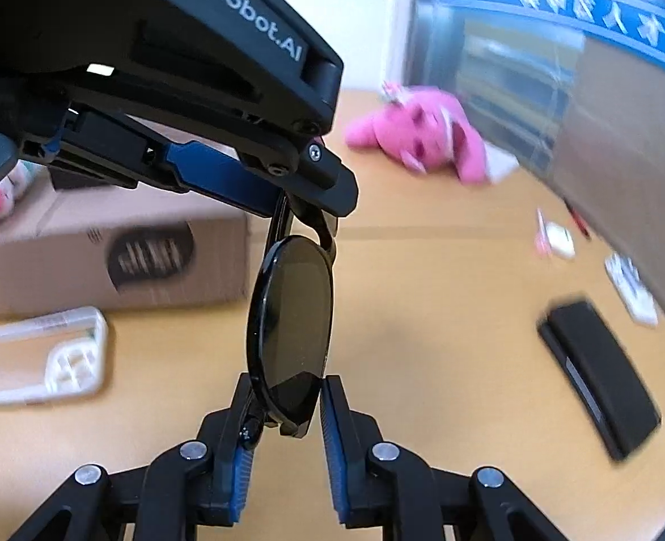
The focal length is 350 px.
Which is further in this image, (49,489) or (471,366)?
(471,366)

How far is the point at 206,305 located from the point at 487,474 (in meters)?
0.25

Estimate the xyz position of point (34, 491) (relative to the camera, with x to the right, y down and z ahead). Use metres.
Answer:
(-0.186, 0.141, 0.125)

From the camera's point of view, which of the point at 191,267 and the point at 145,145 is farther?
the point at 191,267

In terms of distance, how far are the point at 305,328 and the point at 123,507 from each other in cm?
7.5

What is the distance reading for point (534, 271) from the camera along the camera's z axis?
14.49 inches

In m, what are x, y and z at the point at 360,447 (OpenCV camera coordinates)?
(0.008, 0.045, 0.080)

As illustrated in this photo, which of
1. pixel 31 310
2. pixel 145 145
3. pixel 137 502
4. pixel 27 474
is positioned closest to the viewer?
pixel 137 502

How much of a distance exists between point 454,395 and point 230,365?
16.4cm

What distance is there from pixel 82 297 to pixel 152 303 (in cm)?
6.6

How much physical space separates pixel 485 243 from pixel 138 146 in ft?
1.26

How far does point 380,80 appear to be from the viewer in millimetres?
1017

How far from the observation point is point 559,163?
1.911 ft

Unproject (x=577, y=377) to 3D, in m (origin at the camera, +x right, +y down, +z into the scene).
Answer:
(0.222, 0.088, 0.243)

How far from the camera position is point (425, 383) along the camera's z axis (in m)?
0.24

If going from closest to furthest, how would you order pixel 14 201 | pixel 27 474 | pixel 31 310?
pixel 27 474 < pixel 31 310 < pixel 14 201

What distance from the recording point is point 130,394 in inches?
7.80

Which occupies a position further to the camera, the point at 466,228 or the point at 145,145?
the point at 466,228

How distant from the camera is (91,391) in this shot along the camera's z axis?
0.19m

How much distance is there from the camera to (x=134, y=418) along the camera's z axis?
18.6 centimetres

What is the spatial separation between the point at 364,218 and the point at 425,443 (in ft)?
0.85

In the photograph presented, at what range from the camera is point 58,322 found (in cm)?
22.5

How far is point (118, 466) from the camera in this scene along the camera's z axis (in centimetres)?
15.8
